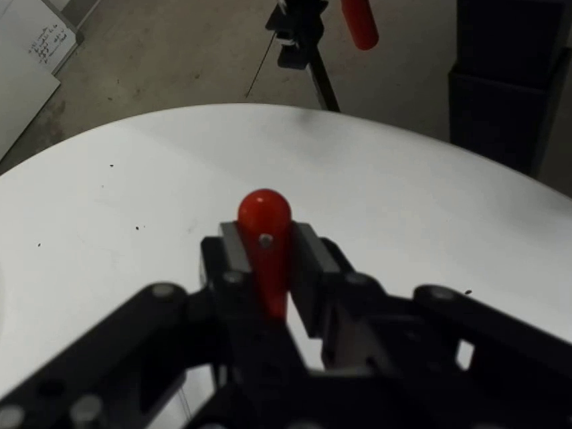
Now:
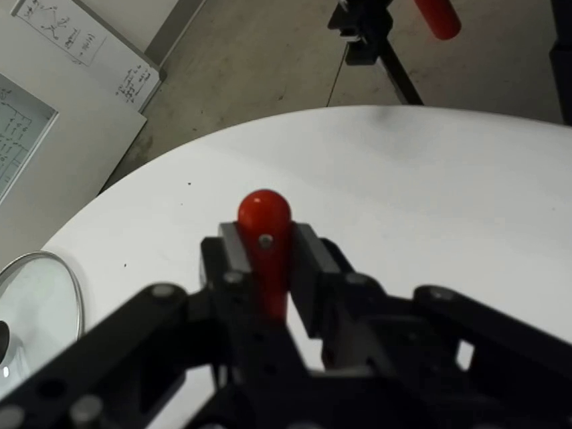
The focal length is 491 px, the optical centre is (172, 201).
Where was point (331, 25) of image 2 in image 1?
[269, 25]
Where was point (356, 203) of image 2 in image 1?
hidden
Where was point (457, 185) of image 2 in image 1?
[367, 193]
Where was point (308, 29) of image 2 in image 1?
[228, 10]
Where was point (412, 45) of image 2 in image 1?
[324, 40]
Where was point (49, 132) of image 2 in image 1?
out of view
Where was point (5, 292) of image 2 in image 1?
out of view
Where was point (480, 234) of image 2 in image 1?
[383, 240]
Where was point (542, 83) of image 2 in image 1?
[431, 90]
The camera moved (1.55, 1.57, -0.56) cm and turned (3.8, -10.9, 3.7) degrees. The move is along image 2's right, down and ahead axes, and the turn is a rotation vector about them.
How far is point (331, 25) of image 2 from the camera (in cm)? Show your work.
Same point in image 1: (269, 25)
Lens distortion: small
Without the rotation = (269, 25) rotated by (-3.8, 10.9, -3.7) degrees = (356, 43)
Disparity in x = 356 - 331 = 25 px
Pixels from centre = 356 - 172 = 184 px
Depth = (focal length * move right - pixels from centre * move ahead) / disparity = (491 * 1.55 - 184 * (-0.56)) / 25 = (761.05 - (-103.04)) / 25 = 864.09 / 25 = 34.6 cm
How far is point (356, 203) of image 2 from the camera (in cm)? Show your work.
Same point in image 1: hidden, so can't triangulate
Depth by eye ~ 37.7 cm
